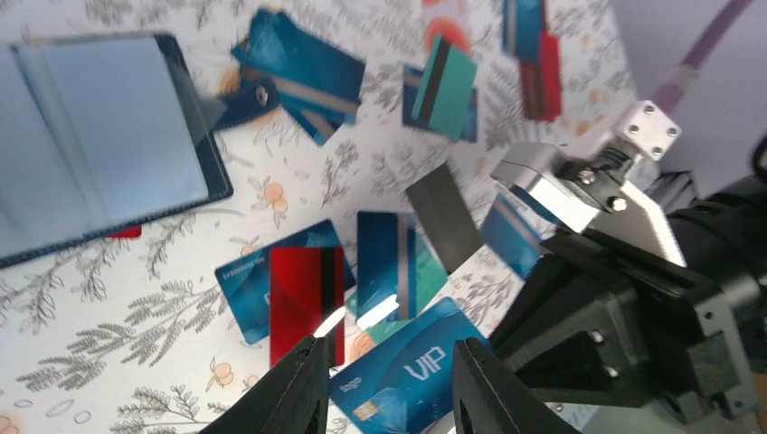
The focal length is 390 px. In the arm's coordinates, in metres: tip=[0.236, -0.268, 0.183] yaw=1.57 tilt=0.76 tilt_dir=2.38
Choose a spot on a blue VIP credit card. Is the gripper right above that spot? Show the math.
Blue VIP credit card: at (392, 389)
Where the gripper would land: (237, 292)
Offset right in the picture ≈ 0.011 m
Offset up in the picture ≈ -0.015 m
Picture right, in the arm's axes = (cos(yaw), sin(yaw)) = (cos(1.57), sin(1.57)) = (0.001, 1.000)
Picture up, in the arm's axes = (-sin(yaw), cos(yaw)) = (-1.000, 0.001)
Move = offset right * picture right + offset up * picture up = 0.011 * (0.001, 1.000) + (-0.015) * (-1.000, 0.001) = (0.015, 0.011) m
New position = tip + move = (0.236, -0.268) + (0.015, 0.011) = (0.251, -0.257) m
Length of the move = sqrt(0.015^2 + 0.011^2) = 0.019 m
Lined up (within 0.02 m)? 0.019 < 0.02, so yes
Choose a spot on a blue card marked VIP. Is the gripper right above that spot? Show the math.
Blue card marked VIP: at (506, 232)
Where the gripper would land: (237, 292)
Offset right in the picture ≈ 0.248 m
Offset up in the picture ≈ 0.040 m
Picture right, in the arm's axes = (cos(yaw), sin(yaw)) = (cos(1.57), sin(1.57)) = (0.001, 1.000)
Picture up, in the arm's axes = (-sin(yaw), cos(yaw)) = (-1.000, 0.001)
Move = offset right * picture right + offset up * picture up = 0.248 * (0.001, 1.000) + 0.040 * (-1.000, 0.001) = (-0.040, 0.248) m
New position = tip + move = (0.236, -0.268) + (-0.040, 0.248) = (0.196, -0.020) m
Length of the move = sqrt((-0.040)^2 + 0.248^2) = 0.251 m
Lined up (within 0.02 m)? 0.251 >= 0.02, so no
